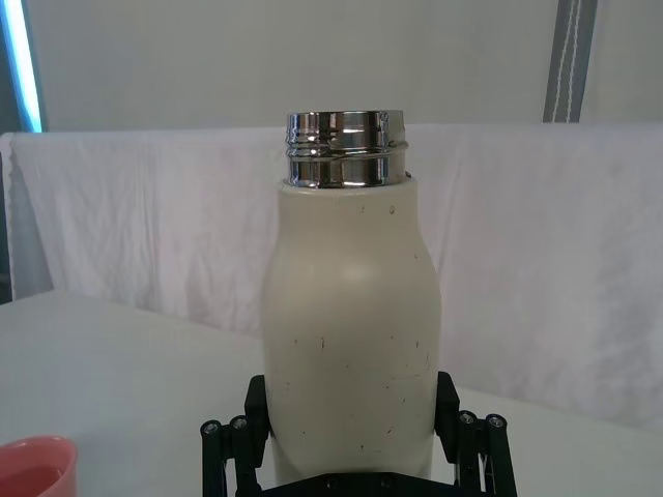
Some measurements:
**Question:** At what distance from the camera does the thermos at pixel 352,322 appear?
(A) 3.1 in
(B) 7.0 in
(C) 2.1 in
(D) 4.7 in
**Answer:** (D)

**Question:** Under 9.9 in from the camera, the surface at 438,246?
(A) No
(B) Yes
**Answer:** (A)

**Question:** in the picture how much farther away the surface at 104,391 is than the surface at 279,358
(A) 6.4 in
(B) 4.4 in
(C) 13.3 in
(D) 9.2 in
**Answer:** (C)

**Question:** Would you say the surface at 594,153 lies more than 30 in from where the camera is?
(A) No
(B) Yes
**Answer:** (A)

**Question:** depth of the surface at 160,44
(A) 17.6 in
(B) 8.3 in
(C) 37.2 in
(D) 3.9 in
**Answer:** (C)

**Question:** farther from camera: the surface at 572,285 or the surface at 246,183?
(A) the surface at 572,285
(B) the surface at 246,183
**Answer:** (B)

